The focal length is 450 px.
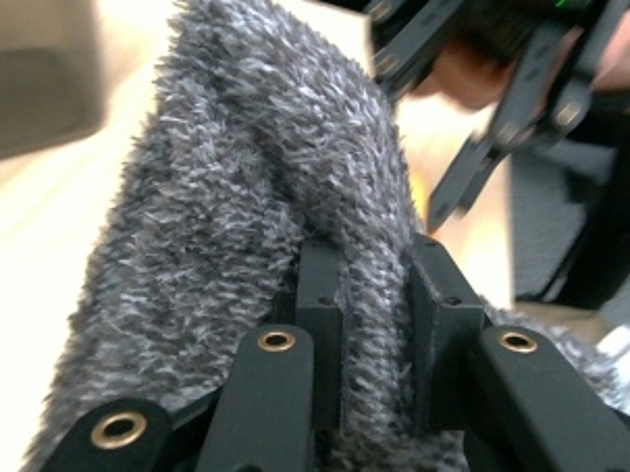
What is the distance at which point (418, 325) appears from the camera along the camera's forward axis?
0.083 metres

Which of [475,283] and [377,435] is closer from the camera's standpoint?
[377,435]

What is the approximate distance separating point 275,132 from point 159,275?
37mm

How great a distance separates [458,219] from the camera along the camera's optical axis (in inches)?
12.34

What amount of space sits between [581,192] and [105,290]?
65.01 inches

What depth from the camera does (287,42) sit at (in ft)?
0.286

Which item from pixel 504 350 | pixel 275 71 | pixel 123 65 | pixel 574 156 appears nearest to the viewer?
pixel 504 350

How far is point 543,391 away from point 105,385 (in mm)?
80

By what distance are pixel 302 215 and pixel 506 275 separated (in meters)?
0.233

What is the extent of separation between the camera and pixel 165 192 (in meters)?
0.090

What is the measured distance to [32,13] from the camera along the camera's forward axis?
0.234 m

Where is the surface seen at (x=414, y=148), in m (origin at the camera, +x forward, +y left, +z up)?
(0.355, -0.079, 0.069)

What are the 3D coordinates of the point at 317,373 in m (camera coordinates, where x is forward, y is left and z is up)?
(0.075, 0.000, -0.023)

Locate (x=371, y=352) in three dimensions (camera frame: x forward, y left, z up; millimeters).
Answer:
(82, -10, -21)

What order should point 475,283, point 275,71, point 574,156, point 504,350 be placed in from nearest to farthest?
point 504,350
point 275,71
point 475,283
point 574,156

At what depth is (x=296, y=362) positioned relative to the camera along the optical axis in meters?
0.064

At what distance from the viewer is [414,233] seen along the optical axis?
0.096 m

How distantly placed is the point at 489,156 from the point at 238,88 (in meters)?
0.101

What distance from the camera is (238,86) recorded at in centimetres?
8.8

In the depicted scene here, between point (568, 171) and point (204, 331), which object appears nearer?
point (204, 331)

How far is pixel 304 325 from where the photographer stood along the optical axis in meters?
0.074

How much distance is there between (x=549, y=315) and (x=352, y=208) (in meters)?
0.369

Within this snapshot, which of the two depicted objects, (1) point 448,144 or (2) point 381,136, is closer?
(2) point 381,136
